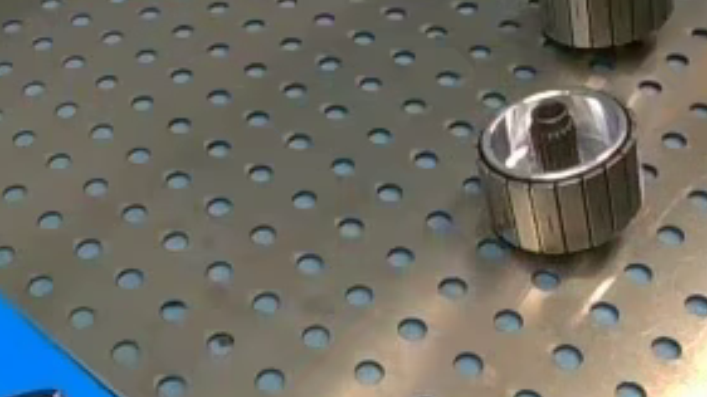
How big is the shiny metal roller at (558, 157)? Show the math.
Actual size ≈ 4.0 cm
Edge pixels: (550, 91), (570, 253)
Size in the image = √((570 - 550)² + (253 - 91)²) = 163 px
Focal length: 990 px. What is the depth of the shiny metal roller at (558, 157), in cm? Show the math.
Distance from the camera = focal length × actual size / size in the image = 990 × 4.0 / 163 = 24.3 cm
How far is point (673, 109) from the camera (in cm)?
27.0
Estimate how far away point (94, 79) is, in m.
0.31
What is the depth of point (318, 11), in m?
0.32
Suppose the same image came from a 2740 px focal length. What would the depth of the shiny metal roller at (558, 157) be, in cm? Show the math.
Distance from the camera = focal length × actual size / size in the image = 2740 × 4.0 / 163 = 67.2 cm
